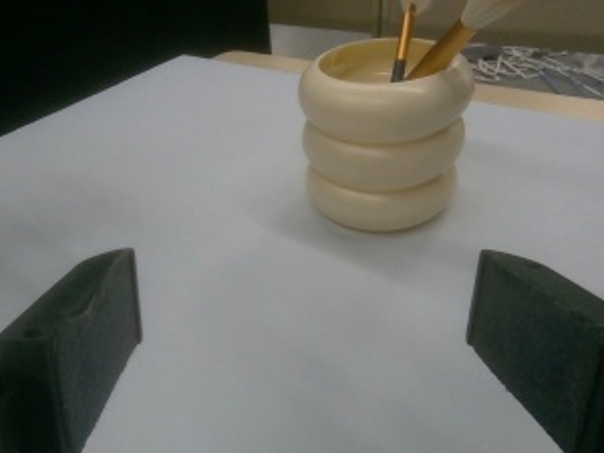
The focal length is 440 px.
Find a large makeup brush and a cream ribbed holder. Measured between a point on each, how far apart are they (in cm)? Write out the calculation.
Large makeup brush: pixel (445, 49), depth ≈ 23.1 cm
Cream ribbed holder: pixel (383, 135), depth ≈ 24.3 cm
Difference across the image ≈ 5.3 cm
Depth difference = 24.3 - 23.1 = 1.2 cm
Distance = sqrt(difference across the image^2 + depth difference^2) = sqrt(5.3^2 + 1.2^2) = 5.4 cm
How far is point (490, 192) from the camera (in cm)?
31.4
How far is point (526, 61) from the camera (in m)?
2.15
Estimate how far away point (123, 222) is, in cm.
34.0
